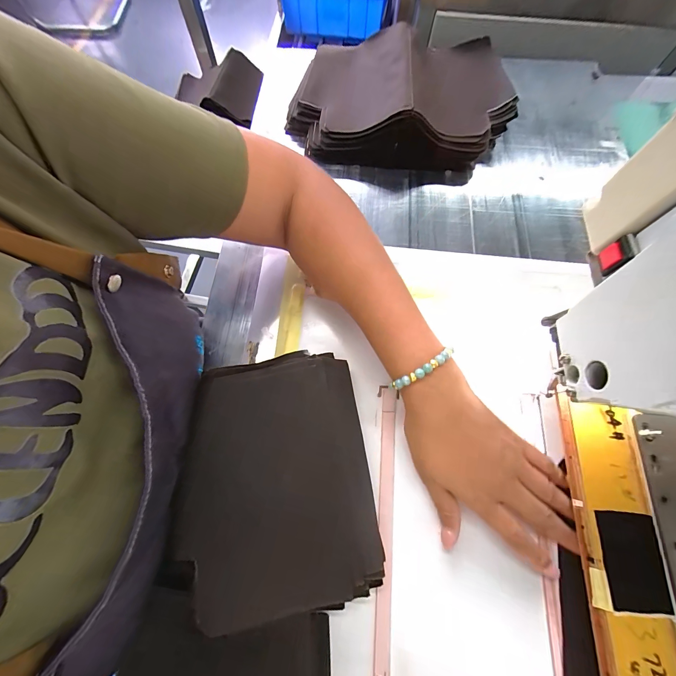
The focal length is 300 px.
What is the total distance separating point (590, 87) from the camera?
48.0 cm

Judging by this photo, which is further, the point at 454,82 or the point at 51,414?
the point at 454,82

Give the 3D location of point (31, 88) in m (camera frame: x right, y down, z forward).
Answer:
(-0.149, -0.121, 0.146)

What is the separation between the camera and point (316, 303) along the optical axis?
331mm

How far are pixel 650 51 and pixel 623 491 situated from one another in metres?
0.98

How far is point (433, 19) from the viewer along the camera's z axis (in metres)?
0.69

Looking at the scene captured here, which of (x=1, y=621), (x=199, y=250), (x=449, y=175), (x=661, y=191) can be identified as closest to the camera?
(x=1, y=621)

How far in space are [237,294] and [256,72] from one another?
0.75 m

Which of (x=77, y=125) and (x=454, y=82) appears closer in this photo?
(x=77, y=125)

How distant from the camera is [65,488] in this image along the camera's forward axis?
0.531 feet

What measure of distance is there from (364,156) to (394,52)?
0.13 m

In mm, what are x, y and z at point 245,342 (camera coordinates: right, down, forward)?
(-96, 5, 314)

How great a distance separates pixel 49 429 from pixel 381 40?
1.757ft

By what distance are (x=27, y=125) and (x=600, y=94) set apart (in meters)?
0.73

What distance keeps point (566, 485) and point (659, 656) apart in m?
0.11

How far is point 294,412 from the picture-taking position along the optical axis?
25.5 centimetres

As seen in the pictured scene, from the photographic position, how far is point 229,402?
0.25 metres

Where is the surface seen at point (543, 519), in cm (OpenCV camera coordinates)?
(16.4, 14.5, 24.1)

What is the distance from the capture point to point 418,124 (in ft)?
1.14

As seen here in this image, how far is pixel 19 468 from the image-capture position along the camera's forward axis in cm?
14.9

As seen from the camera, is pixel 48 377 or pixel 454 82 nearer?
pixel 48 377

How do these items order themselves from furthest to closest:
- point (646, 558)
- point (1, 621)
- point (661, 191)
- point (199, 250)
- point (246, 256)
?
point (199, 250) → point (246, 256) → point (646, 558) → point (661, 191) → point (1, 621)

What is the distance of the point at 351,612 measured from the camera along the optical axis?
238 millimetres
